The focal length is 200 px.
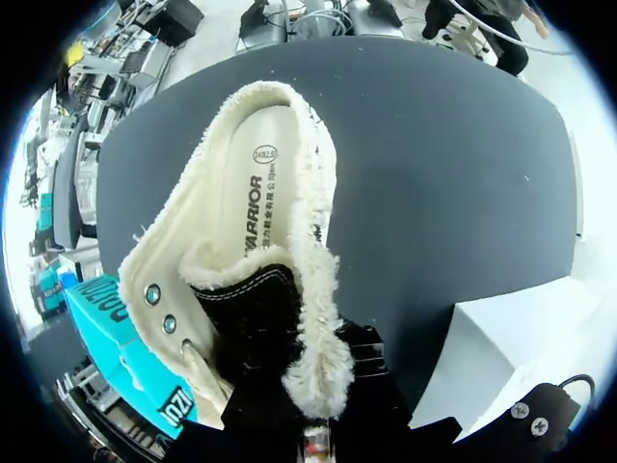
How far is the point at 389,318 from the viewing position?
0.751 feet

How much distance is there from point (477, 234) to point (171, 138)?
1.521 ft

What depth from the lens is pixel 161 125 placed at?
239 millimetres

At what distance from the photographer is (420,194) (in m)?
0.202

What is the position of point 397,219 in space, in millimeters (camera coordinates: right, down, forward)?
(91, -20, 211)

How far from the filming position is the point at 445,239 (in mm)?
205

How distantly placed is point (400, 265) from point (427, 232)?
0.162 feet

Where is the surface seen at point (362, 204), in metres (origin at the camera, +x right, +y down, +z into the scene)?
(0.052, -0.035, 0.214)

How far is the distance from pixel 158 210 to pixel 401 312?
38.7 cm

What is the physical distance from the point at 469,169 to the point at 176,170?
399mm

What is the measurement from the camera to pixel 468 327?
176 mm

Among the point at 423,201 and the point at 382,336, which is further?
the point at 382,336

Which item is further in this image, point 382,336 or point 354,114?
point 382,336

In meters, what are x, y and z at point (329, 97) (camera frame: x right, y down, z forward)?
(0.017, -0.164, 0.199)

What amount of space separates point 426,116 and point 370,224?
15.3 cm

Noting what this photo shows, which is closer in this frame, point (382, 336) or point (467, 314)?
point (467, 314)

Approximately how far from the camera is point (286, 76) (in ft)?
0.660

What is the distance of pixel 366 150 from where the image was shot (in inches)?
8.02

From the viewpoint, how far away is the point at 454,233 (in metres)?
0.202

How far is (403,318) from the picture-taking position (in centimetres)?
22.6

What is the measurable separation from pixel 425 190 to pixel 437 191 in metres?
0.015
